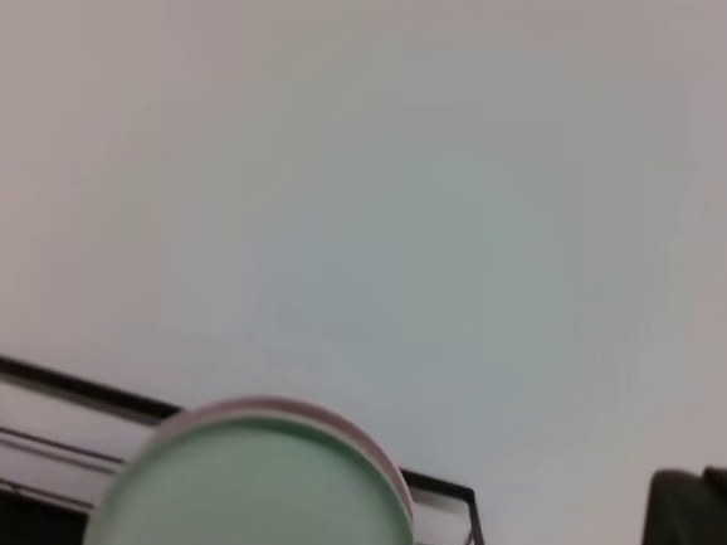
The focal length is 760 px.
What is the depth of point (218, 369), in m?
0.565
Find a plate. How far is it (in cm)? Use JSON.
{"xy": [317, 531], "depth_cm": 46.2}
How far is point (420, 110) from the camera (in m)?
0.515
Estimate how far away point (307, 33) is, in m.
0.501
